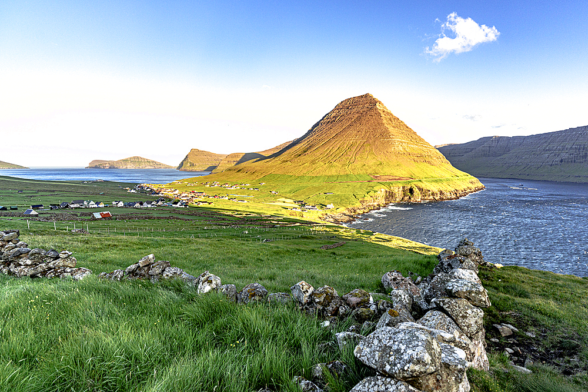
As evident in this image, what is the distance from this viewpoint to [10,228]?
41.8m

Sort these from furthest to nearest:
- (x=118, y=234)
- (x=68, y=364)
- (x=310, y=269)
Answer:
1. (x=118, y=234)
2. (x=310, y=269)
3. (x=68, y=364)

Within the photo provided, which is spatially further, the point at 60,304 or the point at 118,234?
the point at 118,234

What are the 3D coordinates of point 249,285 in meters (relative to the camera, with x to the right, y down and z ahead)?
(-1.59, 3.18, 8.30)

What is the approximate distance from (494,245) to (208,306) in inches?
3588

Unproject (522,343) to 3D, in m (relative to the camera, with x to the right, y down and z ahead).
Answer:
(8.91, 5.75, 9.15)

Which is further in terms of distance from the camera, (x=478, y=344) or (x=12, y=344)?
(x=478, y=344)

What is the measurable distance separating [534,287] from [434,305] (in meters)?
14.8

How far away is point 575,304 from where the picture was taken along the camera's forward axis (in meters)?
13.2

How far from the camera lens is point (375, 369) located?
13.1 ft

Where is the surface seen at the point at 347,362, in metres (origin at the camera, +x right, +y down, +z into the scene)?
(1.03, 3.22, 4.54)

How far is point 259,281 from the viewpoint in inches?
483

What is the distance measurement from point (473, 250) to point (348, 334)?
17639 mm

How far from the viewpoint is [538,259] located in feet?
194

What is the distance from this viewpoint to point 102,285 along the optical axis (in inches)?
317

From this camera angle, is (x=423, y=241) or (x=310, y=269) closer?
(x=310, y=269)

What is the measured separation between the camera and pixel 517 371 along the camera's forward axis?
5961 mm

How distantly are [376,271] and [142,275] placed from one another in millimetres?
18749

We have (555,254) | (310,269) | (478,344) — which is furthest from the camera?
(555,254)

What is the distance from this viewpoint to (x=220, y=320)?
18.7 feet

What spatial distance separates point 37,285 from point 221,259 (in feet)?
54.0

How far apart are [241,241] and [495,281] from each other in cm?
4095

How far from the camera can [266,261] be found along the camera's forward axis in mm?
26781
